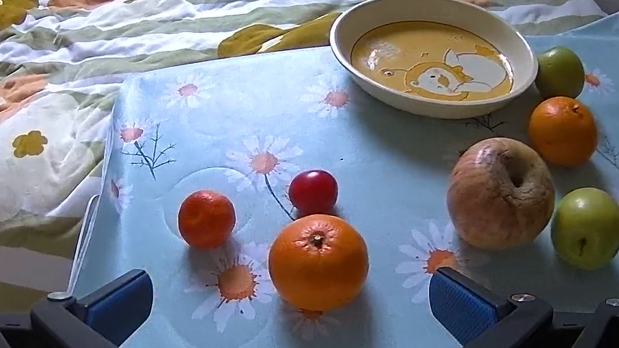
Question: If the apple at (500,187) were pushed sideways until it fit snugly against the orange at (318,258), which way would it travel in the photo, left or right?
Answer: left

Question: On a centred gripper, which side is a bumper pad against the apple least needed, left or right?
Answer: left

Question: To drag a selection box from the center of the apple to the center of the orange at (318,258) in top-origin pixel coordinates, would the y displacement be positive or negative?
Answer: positive

